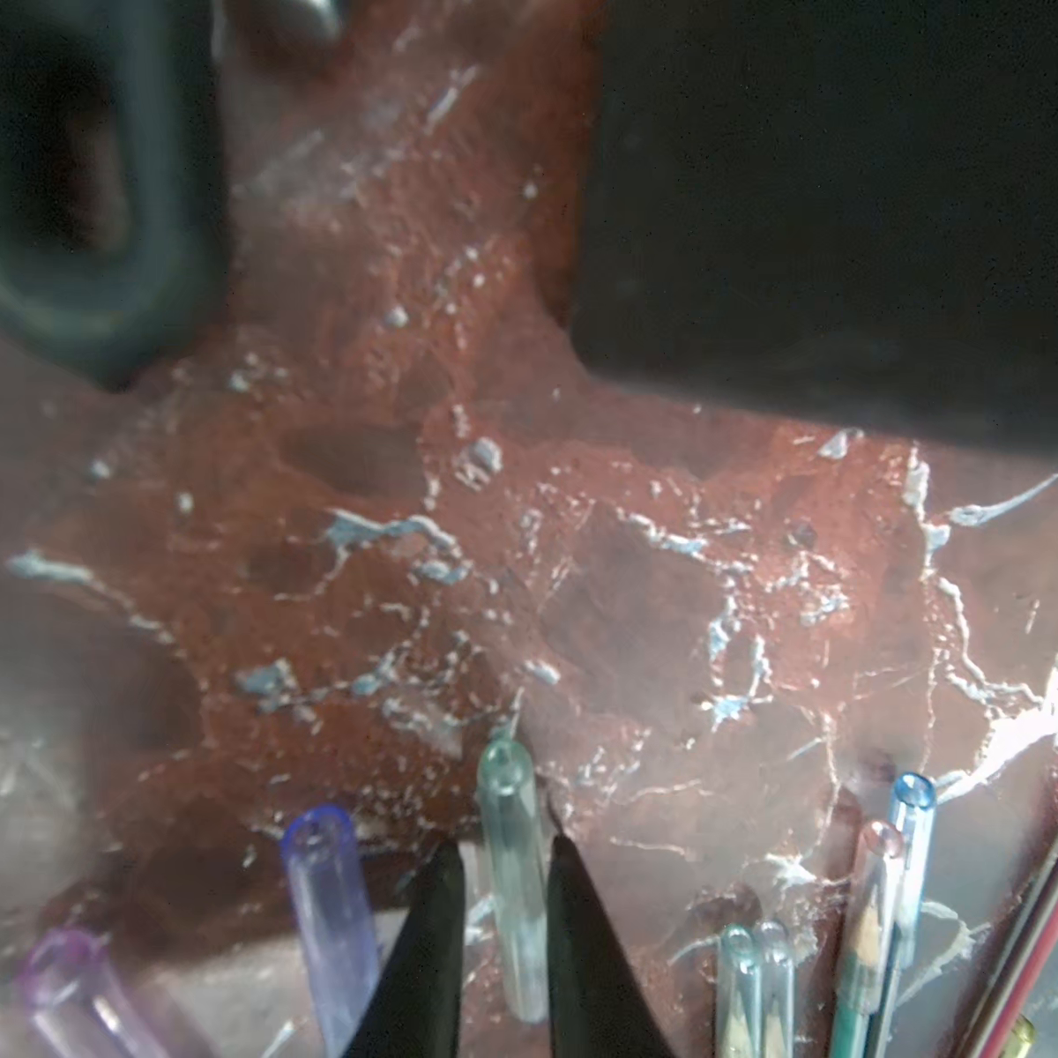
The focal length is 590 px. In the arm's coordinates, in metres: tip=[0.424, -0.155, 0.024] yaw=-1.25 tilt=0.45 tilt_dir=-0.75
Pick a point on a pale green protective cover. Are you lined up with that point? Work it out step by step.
Pale green protective cover: at (510, 880)
Where the gripper would land: (501, 858)
Gap right in the image ≈ 0.002 m
Gap up in the image ≈ -0.005 m
Image right, in the arm's axes = (cos(yaw), sin(yaw)) = (cos(-1.25), sin(-1.25)) = (0.315, -0.949)
Image up, in the arm's axes = (-sin(yaw), cos(yaw)) = (0.949, 0.315)
Move = gap right × image right + gap up × image up = 0.002 × (0.315, -0.949) + (-0.005) × (0.949, 0.315) = (-0.004, -0.003) m
New position = tip + move = (0.424, -0.155) + (-0.004, -0.003) = (0.420, -0.158) m
Length of the move = √((-0.004)² + (-0.003)²) = 0.005 m
Lined up (within 0.02 m)? 0.005 < 0.02, so yes
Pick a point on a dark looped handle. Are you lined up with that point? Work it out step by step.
Dark looped handle: at (62, 183)
Where the gripper would land: (501, 858)
Gap right in the image ≈ -0.045 m
Gap up in the image ≈ 0.089 m
Image right, in the arm's axes = (cos(yaw), sin(yaw)) = (cos(-1.25), sin(-1.25)) = (0.315, -0.949)
Image up, in the arm's axes = (-sin(yaw), cos(yaw)) = (0.949, 0.315)
Move = gap right × image right + gap up × image up = -0.045 × (0.315, -0.949) + 0.089 × (0.949, 0.315) = (0.070, 0.071) m
New position = tip + move = (0.424, -0.155) + (0.070, 0.071) = (0.494, -0.084) m
Length of the move = √(0.070² + 0.071²) = 0.100 m
Lined up (within 0.02 m)? 0.100 ≥ 0.02, so no
